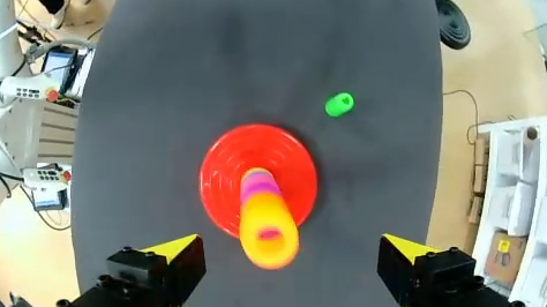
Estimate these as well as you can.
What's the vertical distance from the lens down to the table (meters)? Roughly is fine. Around 0.36 metres.
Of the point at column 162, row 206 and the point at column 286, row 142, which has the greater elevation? The point at column 286, row 142.
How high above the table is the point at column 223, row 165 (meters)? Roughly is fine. Around 0.02 metres.
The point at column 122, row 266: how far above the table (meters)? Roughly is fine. Around 0.29 metres.
